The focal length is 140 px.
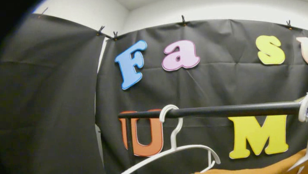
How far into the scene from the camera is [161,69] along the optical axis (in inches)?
29.87

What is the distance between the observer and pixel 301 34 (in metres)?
0.467

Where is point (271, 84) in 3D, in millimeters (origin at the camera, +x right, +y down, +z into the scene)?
(552, -43, 496)

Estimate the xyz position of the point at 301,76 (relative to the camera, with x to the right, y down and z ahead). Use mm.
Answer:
(735, -123, 418)

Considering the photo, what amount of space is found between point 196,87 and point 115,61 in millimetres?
556

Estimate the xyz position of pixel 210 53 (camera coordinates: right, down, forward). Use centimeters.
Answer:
(28.3, -21.5, 67.6)

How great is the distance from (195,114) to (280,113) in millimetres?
117

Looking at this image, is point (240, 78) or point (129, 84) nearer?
point (240, 78)

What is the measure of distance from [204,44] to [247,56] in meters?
0.245

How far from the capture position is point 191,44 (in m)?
0.735

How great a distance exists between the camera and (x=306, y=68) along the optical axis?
16.11 inches

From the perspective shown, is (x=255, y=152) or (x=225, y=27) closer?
(x=255, y=152)

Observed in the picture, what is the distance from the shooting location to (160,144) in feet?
2.097

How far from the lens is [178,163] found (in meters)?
0.556

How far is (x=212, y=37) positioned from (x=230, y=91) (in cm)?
37.5

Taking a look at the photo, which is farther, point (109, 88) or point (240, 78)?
point (109, 88)

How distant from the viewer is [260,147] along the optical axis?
0.414 meters

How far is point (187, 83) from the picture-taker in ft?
2.221

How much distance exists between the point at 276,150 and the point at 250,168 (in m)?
0.158

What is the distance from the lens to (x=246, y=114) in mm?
136

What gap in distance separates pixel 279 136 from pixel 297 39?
707mm
